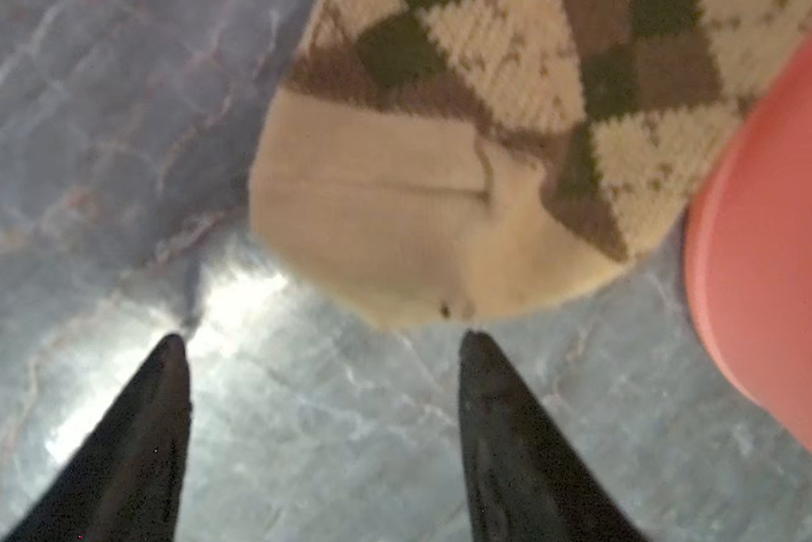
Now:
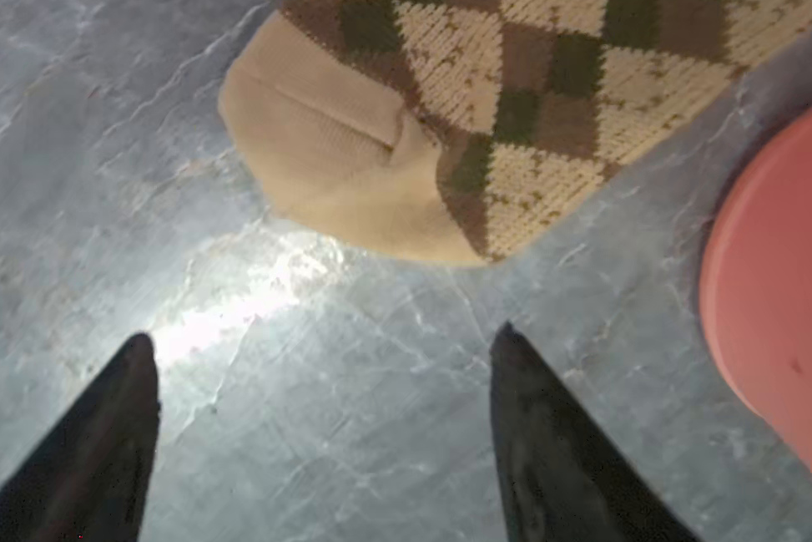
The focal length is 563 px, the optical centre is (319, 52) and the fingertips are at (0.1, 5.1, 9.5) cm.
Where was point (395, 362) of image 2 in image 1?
[329, 432]
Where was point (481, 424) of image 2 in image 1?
[447, 481]
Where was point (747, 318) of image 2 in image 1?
[738, 298]
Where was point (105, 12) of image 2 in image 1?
out of view
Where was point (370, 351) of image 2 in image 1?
[294, 425]
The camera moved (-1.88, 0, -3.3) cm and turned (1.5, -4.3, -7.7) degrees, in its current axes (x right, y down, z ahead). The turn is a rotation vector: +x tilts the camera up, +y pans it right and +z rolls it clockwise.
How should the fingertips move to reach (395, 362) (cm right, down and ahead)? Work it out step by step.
Match in image 1: (329, 432)
Lens distortion: small
With the camera's turn undone = (329, 432) rotated by (-1.5, 4.3, 7.7) degrees = (319, 455)
Shift in y = 455 - 362 = 93 px
Pixels from centre = 455 - 52 = 403 px
Depth = (focal length · move down - pixels from centre · move ahead) / shift = (563 · 0 - 403 · (-3.3)) / 93 = (0 - (-1329.9)) / 93 = 1329.9 / 93 = 14.3 cm
Right of the camera ≈ 1.9 cm
Down from the camera ≈ 7.4 cm
From the fingertips = (right, down, depth) - fingertips = (1.9, 7.4, 14.3) - (0.1, 5.1, 9.5) = (1.8, 2.3, 4.8) cm
Between the fingers? no
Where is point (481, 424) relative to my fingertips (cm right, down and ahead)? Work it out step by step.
Match in image 1: (447, 481)
Lens distortion: small
With the camera's turn undone = (447, 481) rotated by (-1.5, 4.3, 7.7) degrees = (433, 529)
Shift in y = 529 - 424 = 105 px
Pixels from centre = 529 - 52 = 477 px
Depth = (focal length · move down - pixels from centre · move ahead) / shift = (563 · 0 - 477 · (-3.3)) / 105 = (0 - (-1574.1)) / 105 = 1574.1 / 105 = 15.0 cm
Right of the camera ≈ 4.3 cm
Down from the camera ≈ 9.3 cm
From the fingertips = (right, down, depth) - fingertips = (4.3, 9.3, 15.0) - (0.1, 5.1, 9.5) = (4.2, 4.2, 5.5) cm
Between the fingers? no
